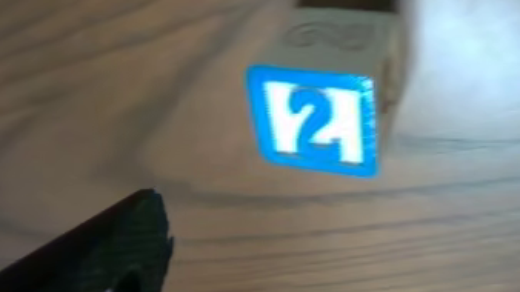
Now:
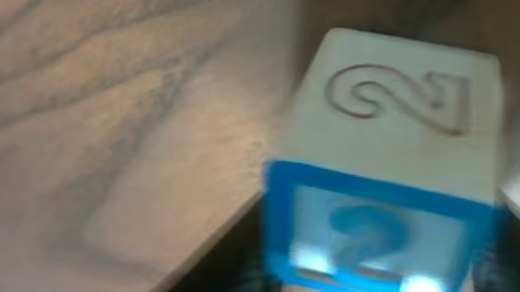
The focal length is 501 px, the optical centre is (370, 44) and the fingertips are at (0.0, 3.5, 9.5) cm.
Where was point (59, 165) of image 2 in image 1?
[129, 91]
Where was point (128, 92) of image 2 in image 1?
[194, 32]
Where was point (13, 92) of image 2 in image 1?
[106, 30]
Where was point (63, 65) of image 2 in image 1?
[150, 9]
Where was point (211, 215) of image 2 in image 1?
[241, 139]
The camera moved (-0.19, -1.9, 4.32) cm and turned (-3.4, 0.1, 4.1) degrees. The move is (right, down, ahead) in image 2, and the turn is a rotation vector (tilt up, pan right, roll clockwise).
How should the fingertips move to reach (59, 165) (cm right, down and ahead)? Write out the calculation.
Same point in image 1: (129, 91)
Lens distortion: small
Without the rotation = (129, 91) rotated by (3.4, -0.1, -4.1) degrees = (132, 78)
Disparity in y = 78 - 165 = -87 px
Pixels from centre = 78 - 44 = 34 px
Depth = (focal length · move down - pixels from centre · move ahead) / disparity = (501 · (-1.9) - 34 · 4.32) / (-87) = (-951.9 - 146.88) / (-87) = -1098.78 / (-87) = 12.6 cm
Right of the camera = (x - centre x) · depth / focal length = (59 - 370) · 12.6 / 501 = -7.8 cm
Down from the camera = (y - centre y) · depth / focal length = (165 - 44) · 12.6 / 501 = 3.0 cm
From the fingertips = (right, down, depth) - fingertips = (-7.8, 3.0, 12.6) - (0.0, 3.5, 9.5) = (-7.8, -0.5, 3.1) cm
Between the fingers? no
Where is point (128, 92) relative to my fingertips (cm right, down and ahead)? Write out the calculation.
Same point in image 1: (194, 32)
Lens distortion: small
Without the rotation = (194, 32) rotated by (3.4, -0.1, -4.1) degrees = (191, 15)
Disparity in y = 15 - 92 = -77 px
Pixels from centre = 15 - 44 = -29 px
Depth = (focal length · move down - pixels from centre · move ahead) / disparity = (501 · (-1.9) - (-29) · 4.32) / (-77) = (-951.9 - (-125.28)) / (-77) = -826.62 / (-77) = 10.7 cm
Right of the camera = (x - centre x) · depth / focal length = (128 - 370) · 10.7 / 501 = -5.2 cm
Down from the camera = (y - centre y) · depth / focal length = (92 - 44) · 10.7 / 501 = 1.0 cm
From the fingertips = (right, down, depth) - fingertips = (-5.2, 1.0, 10.7) - (0.0, 3.5, 9.5) = (-5.2, -2.5, 1.2) cm
Between the fingers? no
